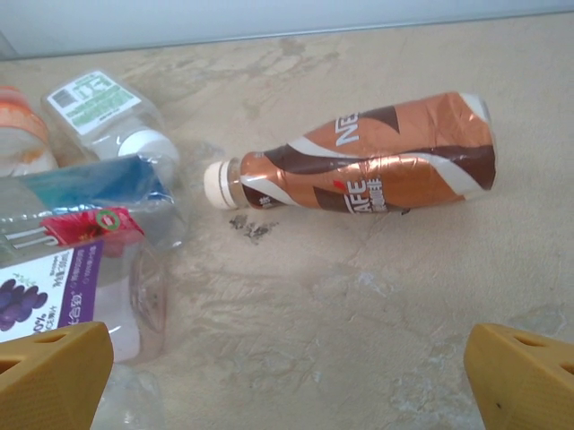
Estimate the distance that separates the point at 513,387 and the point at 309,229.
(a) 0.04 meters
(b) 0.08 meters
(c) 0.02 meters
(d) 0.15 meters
d
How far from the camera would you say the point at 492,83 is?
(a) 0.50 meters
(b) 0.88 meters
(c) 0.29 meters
c
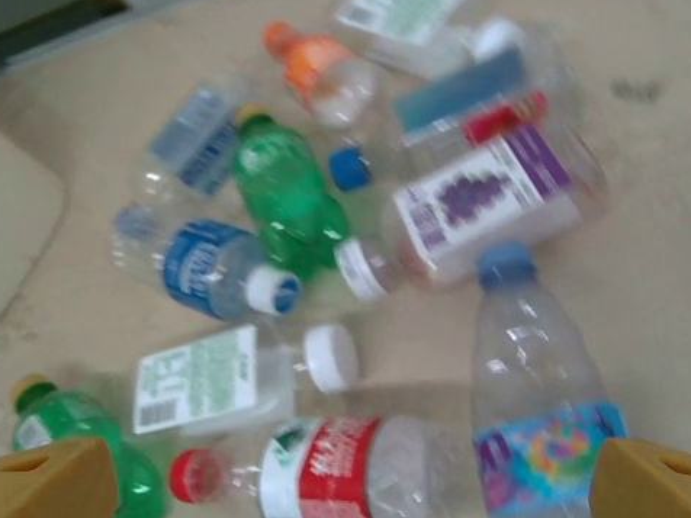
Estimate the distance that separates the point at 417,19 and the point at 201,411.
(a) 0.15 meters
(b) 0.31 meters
b
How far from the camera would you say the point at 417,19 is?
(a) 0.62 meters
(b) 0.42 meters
b
